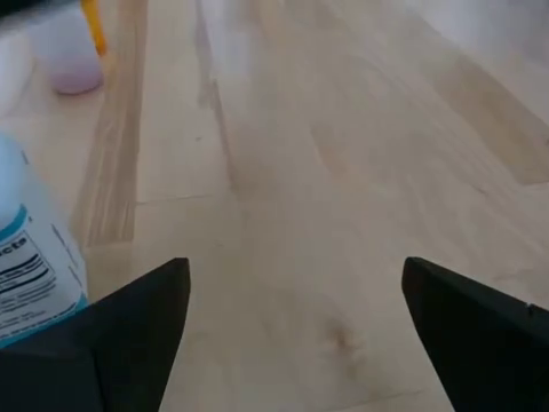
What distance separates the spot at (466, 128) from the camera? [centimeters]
About 21.7 cm from the camera.
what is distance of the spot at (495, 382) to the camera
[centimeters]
Approximately 7.1 cm.
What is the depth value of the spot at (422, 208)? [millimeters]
Its depth is about 172 mm.
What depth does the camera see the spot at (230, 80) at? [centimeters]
24.1 cm, roughly.
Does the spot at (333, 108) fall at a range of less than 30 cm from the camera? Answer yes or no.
Yes.
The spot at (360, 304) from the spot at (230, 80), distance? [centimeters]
My estimate is 16.8 cm.
